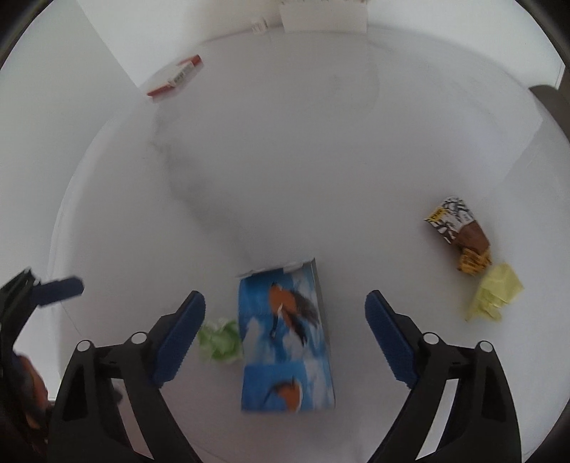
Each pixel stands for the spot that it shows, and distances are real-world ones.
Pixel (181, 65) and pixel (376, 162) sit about 19.4 inches from each other.
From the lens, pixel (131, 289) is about 7.8 inches away.
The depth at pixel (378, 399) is 4.8 inches.
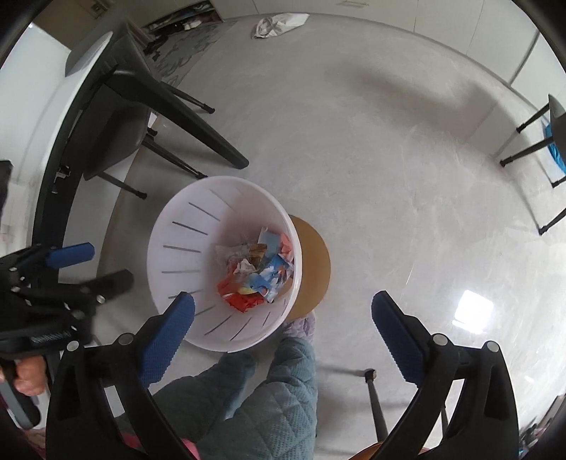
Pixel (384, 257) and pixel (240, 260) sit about 21.1 inches from each other.
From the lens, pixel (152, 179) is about 41.1 inches away.
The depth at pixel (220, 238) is 18.0 inches.
